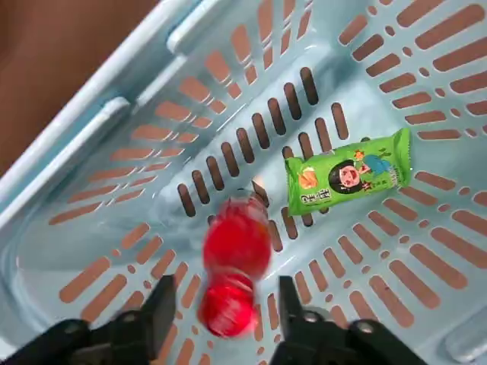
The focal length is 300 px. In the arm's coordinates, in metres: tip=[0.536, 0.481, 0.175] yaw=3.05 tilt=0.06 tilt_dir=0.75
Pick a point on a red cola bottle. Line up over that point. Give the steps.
Red cola bottle: at (233, 255)
Going straight down, the gripper lands at: (228, 286)
Gap right in the picture ~ 0.000 m
Gap up in the picture ~ 0.000 m
Picture right, in the arm's axes = (cos(yaw), sin(yaw)) = (cos(3.05), sin(3.05)) = (-0.996, 0.091)
Picture up, in the arm's axes = (-sin(yaw), cos(yaw)) = (-0.091, -0.996)
Move = gap right * picture right + gap up * picture up = 0.000 * (-0.996, 0.091) + 0.000 * (-0.091, -0.996) = (0.000, 0.000) m
Goal = tip + move = (0.536, 0.481) + (0.000, 0.000) = (0.536, 0.481) m
Length of the move = sqrt(0.000**2 + 0.000**2) = 0.000 m
Already lined up (within 0.02 m)? 0.000 < 0.02, so yes
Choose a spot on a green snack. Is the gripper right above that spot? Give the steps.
Green snack: at (348, 174)
Going straight down, the gripper lands at: (228, 286)
Gap right in the picture ~ 0.102 m
Gap up in the picture ~ 0.042 m
Picture right, in the arm's axes = (cos(yaw), sin(yaw)) = (cos(3.05), sin(3.05)) = (-0.996, 0.091)
Picture up, in the arm's axes = (-sin(yaw), cos(yaw)) = (-0.091, -0.996)
Move = gap right * picture right + gap up * picture up = 0.102 * (-0.996, 0.091) + 0.042 * (-0.091, -0.996) = (-0.105, -0.033) m
Goal = tip + move = (0.536, 0.481) + (-0.105, -0.033) = (0.431, 0.448) m
Length of the move = sqrt((-0.105)**2 + (-0.033)**2) = 0.110 m
Lined up (within 0.02 m)? 0.110 >= 0.02, so no
